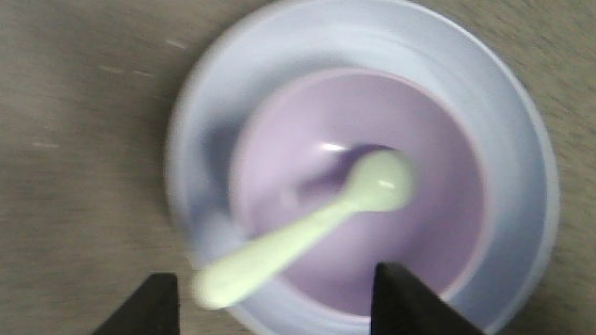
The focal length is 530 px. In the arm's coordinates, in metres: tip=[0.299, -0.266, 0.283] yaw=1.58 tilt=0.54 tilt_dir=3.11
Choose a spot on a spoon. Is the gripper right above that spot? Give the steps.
Spoon: pixel (305, 232)
Going straight down, the gripper lands at: (261, 272)
Offset right in the image ≈ 0.022 m
Offset up in the image ≈ 0.019 m
Image right, in the arm's axes = (cos(yaw), sin(yaw)) = (cos(1.58), sin(1.58)) = (-0.009, 1.000)
Image up, in the arm's axes = (-sin(yaw), cos(yaw)) = (-1.000, -0.009)
Move = offset right × image right + offset up × image up = 0.022 × (-0.009, 1.000) + 0.019 × (-1.000, -0.009) = (-0.019, 0.022) m
New position = tip + move = (0.299, -0.266) + (-0.019, 0.022) = (0.280, -0.244) m
Length of the move = √((-0.019)² + 0.022²) = 0.029 m
Lined up (within 0.02 m)? 0.029 ≥ 0.02, so no
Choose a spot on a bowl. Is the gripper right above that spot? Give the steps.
Bowl: pixel (424, 182)
Going straight down, the gripper lands at: (261, 272)
Offset right in the image ≈ 0.094 m
Offset up in the image ≈ 0.049 m
Image right, in the arm's axes = (cos(yaw), sin(yaw)) = (cos(1.58), sin(1.58)) = (-0.009, 1.000)
Image up, in the arm's axes = (-sin(yaw), cos(yaw)) = (-1.000, -0.009)
Move = offset right × image right + offset up × image up = 0.094 × (-0.009, 1.000) + 0.049 × (-1.000, -0.009) = (-0.050, 0.094) m
New position = tip + move = (0.299, -0.266) + (-0.050, 0.094) = (0.249, -0.172) m
Length of the move = √((-0.050)² + 0.094²) = 0.106 m
Lined up (within 0.02 m)? 0.106 ≥ 0.02, so no
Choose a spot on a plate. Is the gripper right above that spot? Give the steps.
Plate: pixel (519, 130)
Going straight down, the gripper lands at: (261, 272)
Offset right in the image ≈ 0.151 m
Offset up in the image ≈ 0.080 m
Image right, in the arm's axes = (cos(yaw), sin(yaw)) = (cos(1.58), sin(1.58)) = (-0.009, 1.000)
Image up, in the arm's axes = (-sin(yaw), cos(yaw)) = (-1.000, -0.009)
Move = offset right × image right + offset up × image up = 0.151 × (-0.009, 1.000) + 0.080 × (-1.000, -0.009) = (-0.081, 0.150) m
New position = tip + move = (0.299, -0.266) + (-0.081, 0.150) = (0.218, -0.116) m
Length of the move = √((-0.081)² + 0.150²) = 0.170 m
Lined up (within 0.02 m)? 0.170 ≥ 0.02, so no
